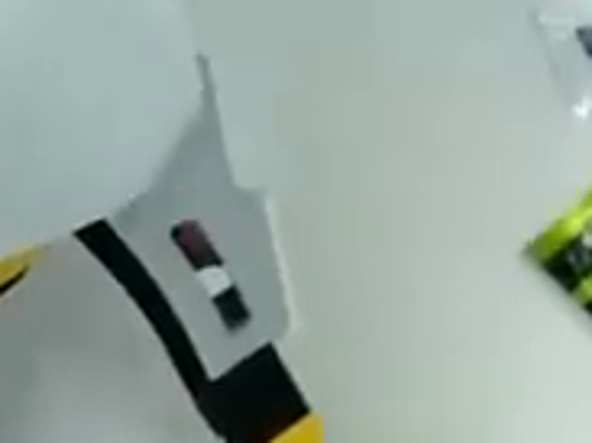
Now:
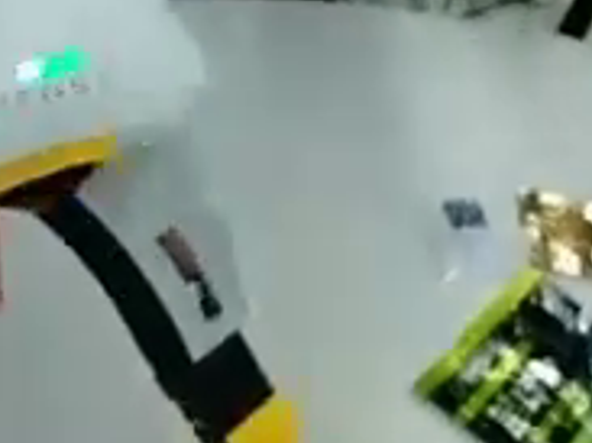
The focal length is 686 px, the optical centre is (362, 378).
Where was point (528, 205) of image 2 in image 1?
out of view
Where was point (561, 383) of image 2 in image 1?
out of view
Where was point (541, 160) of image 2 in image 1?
out of view
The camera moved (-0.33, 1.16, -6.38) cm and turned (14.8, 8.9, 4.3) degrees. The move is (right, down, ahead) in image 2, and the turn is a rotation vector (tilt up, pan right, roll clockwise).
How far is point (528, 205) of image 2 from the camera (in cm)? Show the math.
In image 1: out of view, so can't triangulate
Depth ≈ 41.2 cm
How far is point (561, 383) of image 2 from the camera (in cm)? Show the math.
In image 1: out of view, so can't triangulate
Depth ≈ 35.0 cm
